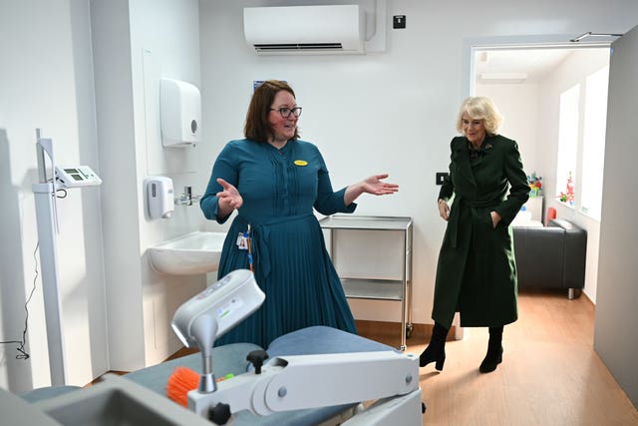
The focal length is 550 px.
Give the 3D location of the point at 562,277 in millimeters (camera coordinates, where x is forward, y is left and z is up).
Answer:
(4641, -2059, -547)

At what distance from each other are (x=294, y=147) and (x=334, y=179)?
1651 mm

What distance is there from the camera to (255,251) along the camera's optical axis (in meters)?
2.07

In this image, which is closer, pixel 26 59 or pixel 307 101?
pixel 26 59

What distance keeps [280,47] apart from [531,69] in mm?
4492

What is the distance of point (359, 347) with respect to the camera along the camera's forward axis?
1.62 m

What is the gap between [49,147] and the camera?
7.21 ft

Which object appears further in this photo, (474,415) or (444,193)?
(444,193)

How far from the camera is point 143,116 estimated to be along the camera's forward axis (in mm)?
2965

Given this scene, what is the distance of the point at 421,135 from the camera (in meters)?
3.62

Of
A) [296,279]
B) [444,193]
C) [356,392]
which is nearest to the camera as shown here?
[356,392]

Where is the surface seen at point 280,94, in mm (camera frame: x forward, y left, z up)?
(2064, 144, 446)

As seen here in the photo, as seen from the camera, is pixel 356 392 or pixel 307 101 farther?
pixel 307 101

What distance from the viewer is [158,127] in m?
3.13

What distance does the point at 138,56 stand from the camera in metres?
2.89

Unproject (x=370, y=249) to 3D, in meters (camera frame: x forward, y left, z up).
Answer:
(3.82, -0.36, -0.26)

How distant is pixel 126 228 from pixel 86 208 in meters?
0.23

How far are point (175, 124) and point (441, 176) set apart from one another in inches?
67.4

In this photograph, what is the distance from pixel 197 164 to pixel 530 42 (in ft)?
7.54

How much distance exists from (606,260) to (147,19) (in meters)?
2.92

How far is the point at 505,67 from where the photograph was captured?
673 centimetres

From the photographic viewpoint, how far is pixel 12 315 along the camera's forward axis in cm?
233

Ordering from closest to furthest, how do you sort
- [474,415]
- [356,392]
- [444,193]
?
[356,392] < [474,415] < [444,193]
